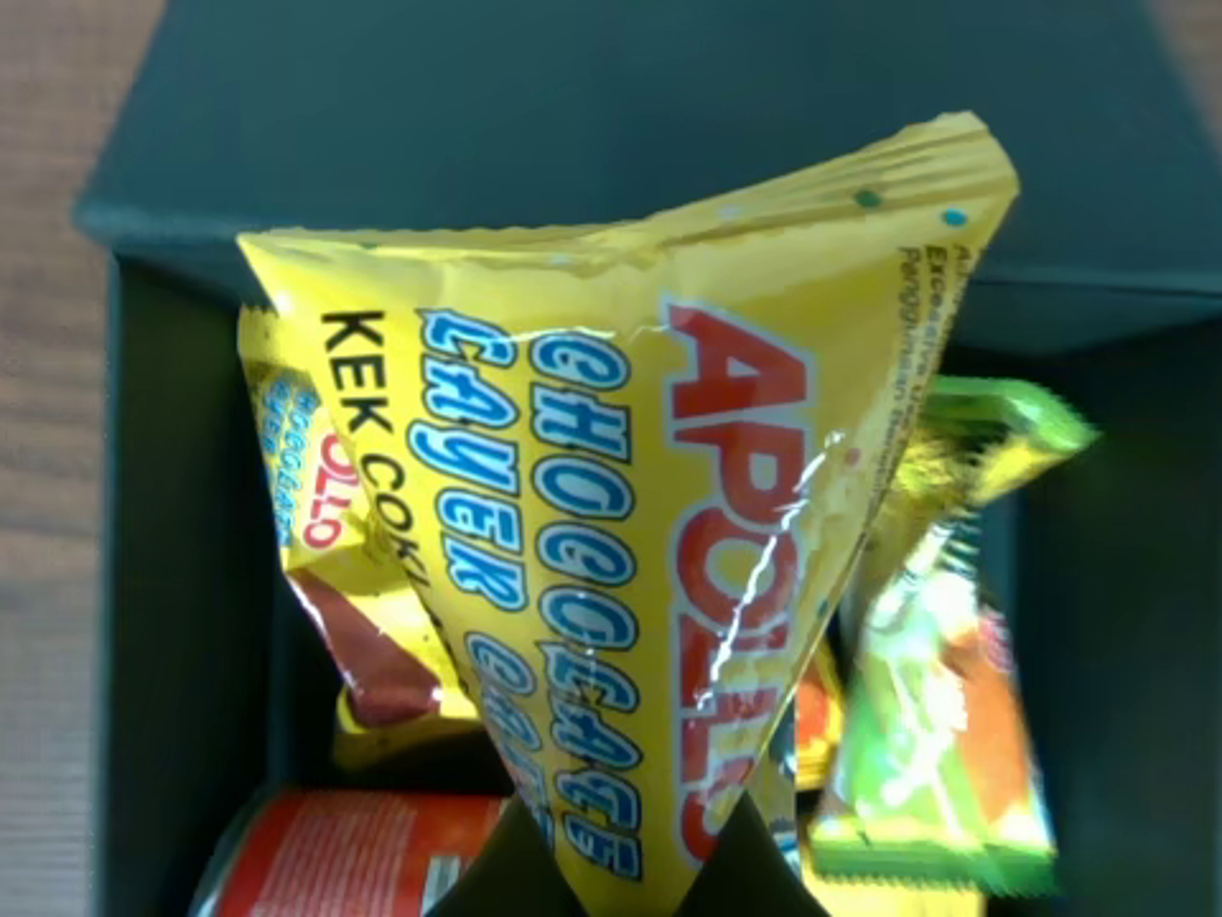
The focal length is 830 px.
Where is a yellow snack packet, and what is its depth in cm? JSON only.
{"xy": [625, 393], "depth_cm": 5.7}
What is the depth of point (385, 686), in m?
0.17
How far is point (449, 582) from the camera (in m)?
0.06
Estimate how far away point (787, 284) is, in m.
0.06
